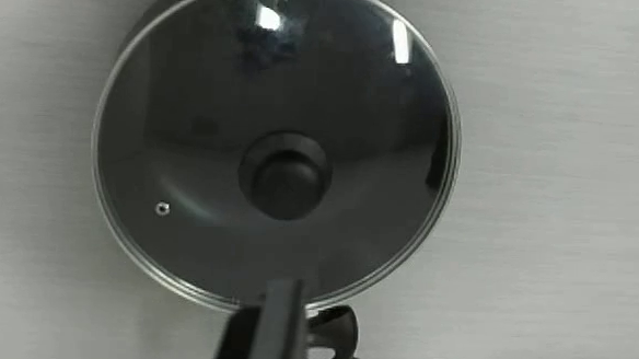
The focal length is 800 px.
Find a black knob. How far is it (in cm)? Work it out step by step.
Location: (286, 172)
Edges: (244, 154), (324, 194)
Size in pixels = √((324 - 244)² + (194 - 154)²) = 89 px
Physical size ≈ 6.1 cm
Distance from the camera = focal length × physical size / size in pixels = 800 × 6.1 / 89 = 54.8 cm
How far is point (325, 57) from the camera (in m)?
0.52
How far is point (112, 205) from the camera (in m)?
0.54
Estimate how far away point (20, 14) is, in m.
0.58
